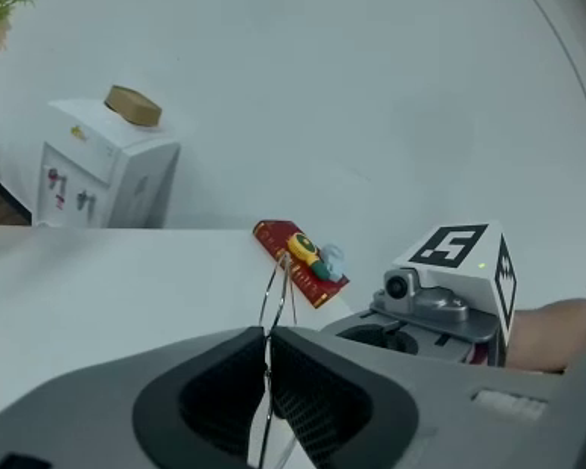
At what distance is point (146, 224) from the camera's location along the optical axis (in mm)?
800

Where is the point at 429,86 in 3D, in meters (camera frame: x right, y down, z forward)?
(0.465, -0.475, 0.616)

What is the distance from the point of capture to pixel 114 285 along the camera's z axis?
27.8cm

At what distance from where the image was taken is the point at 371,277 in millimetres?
955

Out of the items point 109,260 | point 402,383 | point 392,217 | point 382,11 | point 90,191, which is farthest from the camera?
point 392,217

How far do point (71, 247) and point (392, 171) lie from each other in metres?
0.88

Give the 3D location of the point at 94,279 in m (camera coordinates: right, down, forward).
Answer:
(-0.283, 0.072, 0.260)

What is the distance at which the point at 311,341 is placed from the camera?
0.309ft

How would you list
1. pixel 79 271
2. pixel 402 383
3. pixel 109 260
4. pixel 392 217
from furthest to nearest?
pixel 392 217, pixel 109 260, pixel 79 271, pixel 402 383

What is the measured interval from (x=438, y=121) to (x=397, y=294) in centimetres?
77.9

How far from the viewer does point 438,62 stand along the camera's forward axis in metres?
0.58

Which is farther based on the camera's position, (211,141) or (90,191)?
(211,141)

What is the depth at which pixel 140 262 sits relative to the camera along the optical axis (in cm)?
33.9

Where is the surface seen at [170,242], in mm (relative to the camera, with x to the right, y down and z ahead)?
(-245, 20, 420)

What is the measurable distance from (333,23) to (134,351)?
898mm

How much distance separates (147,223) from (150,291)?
24.28 inches

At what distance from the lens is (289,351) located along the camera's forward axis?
0.10m

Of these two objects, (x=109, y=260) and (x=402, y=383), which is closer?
(x=402, y=383)

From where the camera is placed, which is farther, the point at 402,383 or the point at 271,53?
the point at 271,53

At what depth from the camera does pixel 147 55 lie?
52.4 centimetres

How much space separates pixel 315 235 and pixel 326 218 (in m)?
0.07

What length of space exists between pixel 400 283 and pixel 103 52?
1.05m

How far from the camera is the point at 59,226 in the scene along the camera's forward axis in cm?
49.1
